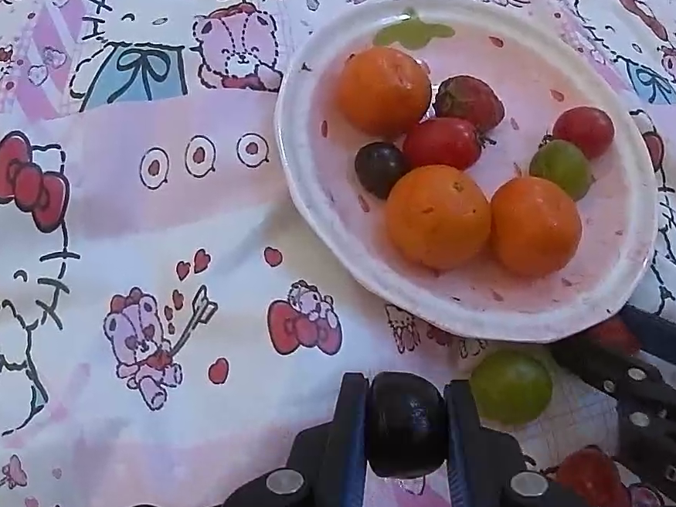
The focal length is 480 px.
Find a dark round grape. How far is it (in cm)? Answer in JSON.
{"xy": [382, 165], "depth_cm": 20.7}
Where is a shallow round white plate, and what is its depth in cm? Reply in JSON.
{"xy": [459, 35], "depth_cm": 25.1}
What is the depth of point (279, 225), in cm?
18.7
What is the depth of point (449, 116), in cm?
21.6
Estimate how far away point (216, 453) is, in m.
0.143
